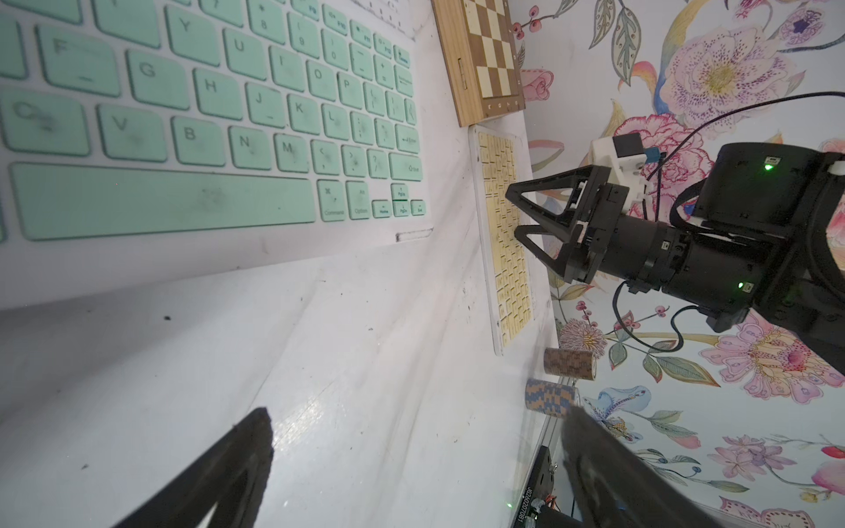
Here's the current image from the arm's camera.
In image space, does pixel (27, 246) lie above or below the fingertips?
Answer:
Above
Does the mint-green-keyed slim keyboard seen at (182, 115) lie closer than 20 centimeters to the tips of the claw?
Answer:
Yep
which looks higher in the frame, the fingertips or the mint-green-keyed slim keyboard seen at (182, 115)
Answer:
The mint-green-keyed slim keyboard seen at (182, 115)
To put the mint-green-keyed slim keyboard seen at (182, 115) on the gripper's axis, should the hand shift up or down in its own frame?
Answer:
Up
